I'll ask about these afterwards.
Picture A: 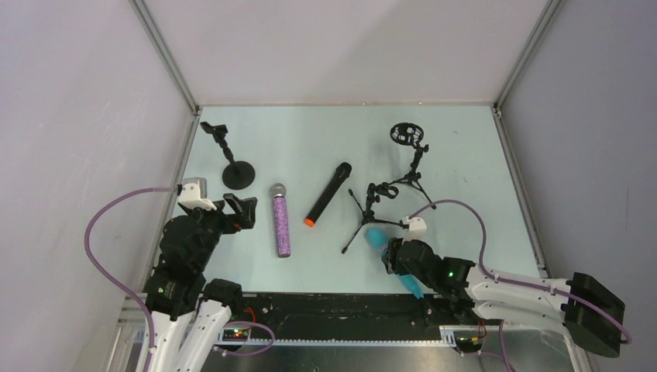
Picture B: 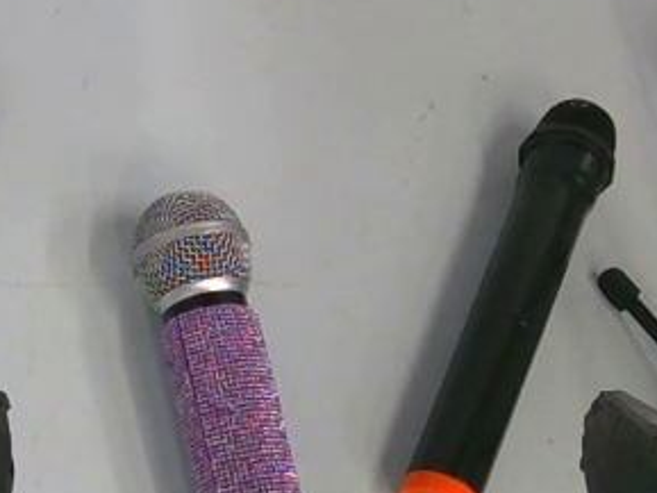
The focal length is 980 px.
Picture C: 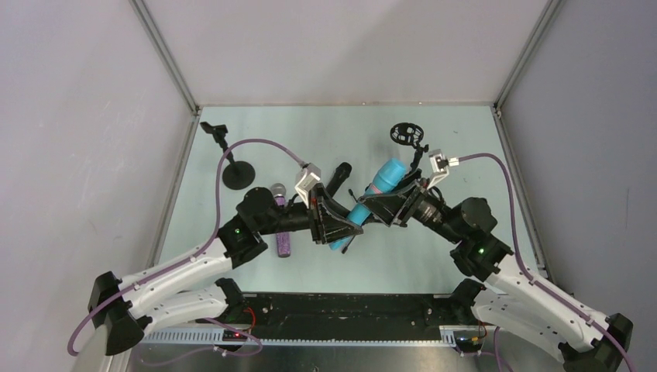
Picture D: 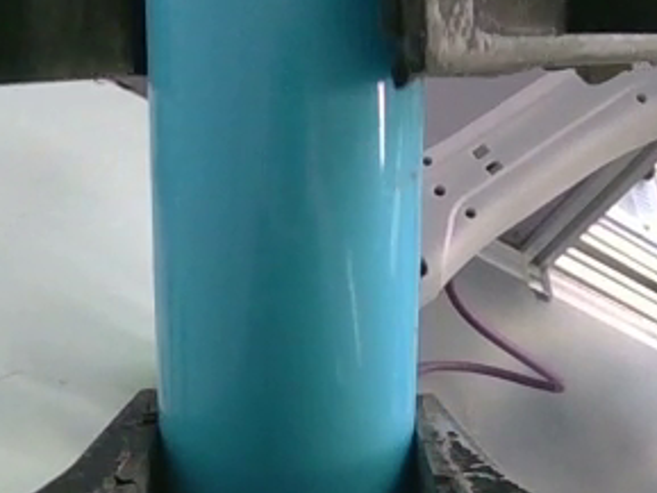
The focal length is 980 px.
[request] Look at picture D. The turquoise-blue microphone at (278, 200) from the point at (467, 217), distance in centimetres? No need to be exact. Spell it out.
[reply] thirty-eight centimetres
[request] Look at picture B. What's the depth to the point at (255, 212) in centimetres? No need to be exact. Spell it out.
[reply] forty-seven centimetres
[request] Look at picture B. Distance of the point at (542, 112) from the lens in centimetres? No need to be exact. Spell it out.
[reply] fifty-seven centimetres
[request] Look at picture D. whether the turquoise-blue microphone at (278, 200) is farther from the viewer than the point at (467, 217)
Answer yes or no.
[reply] no
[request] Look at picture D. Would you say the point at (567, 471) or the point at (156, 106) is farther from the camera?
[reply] the point at (567, 471)
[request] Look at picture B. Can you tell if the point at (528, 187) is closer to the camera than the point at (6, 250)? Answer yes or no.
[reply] no
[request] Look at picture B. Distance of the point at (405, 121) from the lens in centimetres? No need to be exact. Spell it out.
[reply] fifty-three centimetres
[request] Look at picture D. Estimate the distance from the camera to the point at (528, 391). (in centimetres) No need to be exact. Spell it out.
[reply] seventy-two centimetres
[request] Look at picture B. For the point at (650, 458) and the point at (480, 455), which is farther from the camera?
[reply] the point at (480, 455)
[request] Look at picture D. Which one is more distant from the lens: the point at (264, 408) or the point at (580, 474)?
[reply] the point at (580, 474)
